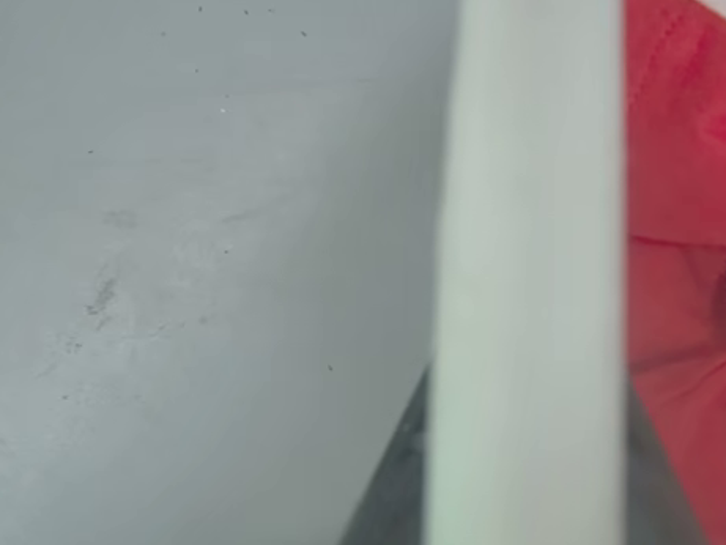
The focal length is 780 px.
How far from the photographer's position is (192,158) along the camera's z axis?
0.45 metres

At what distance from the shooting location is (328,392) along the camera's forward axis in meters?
0.46

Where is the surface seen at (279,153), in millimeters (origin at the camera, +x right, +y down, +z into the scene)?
(-43, -65, 444)

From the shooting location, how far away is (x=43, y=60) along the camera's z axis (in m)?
0.44

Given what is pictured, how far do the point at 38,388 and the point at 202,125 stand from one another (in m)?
0.17

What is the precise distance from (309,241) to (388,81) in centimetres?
9.9

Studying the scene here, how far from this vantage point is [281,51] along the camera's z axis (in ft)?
1.44

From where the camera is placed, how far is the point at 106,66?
440 mm

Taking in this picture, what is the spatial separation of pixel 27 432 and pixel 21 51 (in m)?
0.20

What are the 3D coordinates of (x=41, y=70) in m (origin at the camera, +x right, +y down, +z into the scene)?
(-0.160, -0.103, 0.440)

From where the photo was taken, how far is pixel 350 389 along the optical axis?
1.506 ft

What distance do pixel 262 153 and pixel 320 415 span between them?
15.1 cm

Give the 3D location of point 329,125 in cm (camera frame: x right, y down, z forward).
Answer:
(-1.6, -8.1, 44.3)

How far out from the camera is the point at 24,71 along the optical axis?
0.44 meters

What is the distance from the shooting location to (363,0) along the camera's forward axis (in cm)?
43.5

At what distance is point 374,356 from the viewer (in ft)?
1.49

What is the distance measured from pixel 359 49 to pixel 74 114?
150 millimetres
